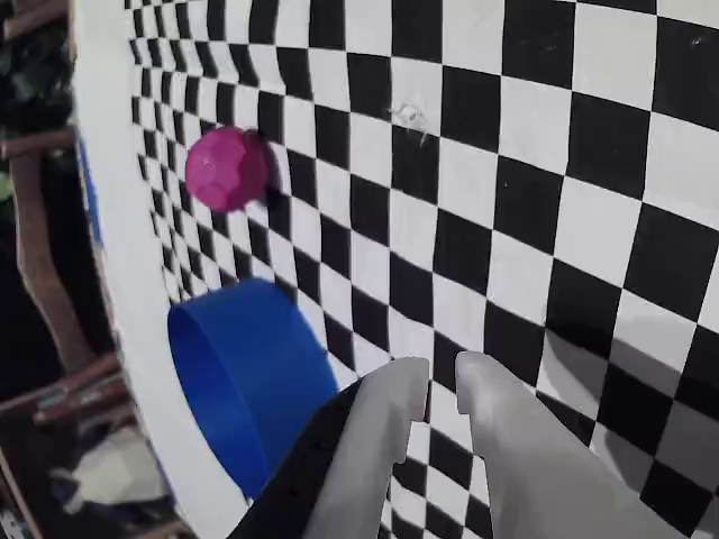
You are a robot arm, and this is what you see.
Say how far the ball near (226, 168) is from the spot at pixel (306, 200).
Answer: about 32 millimeters
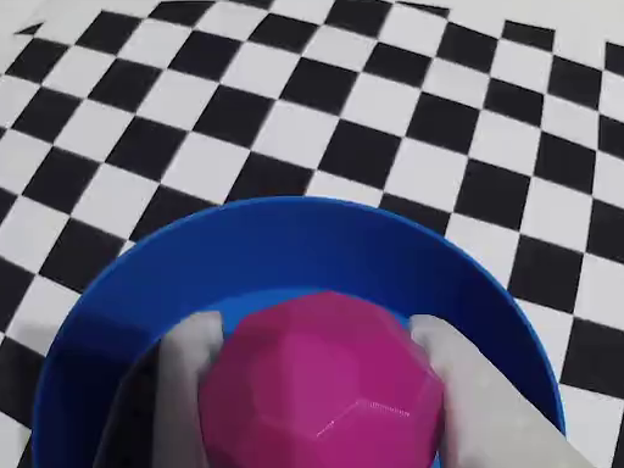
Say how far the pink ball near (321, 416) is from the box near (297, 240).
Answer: about 74 millimeters
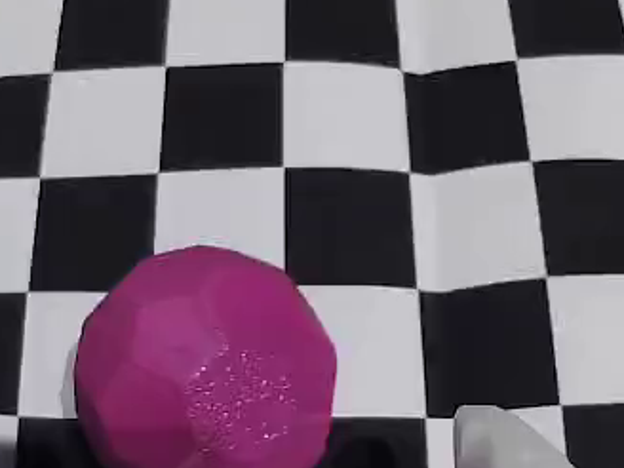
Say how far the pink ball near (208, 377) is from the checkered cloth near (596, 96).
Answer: about 86 millimeters
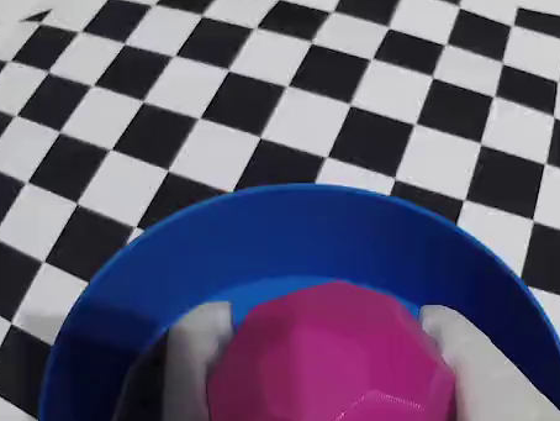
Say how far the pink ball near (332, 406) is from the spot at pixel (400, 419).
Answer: about 9 millimeters
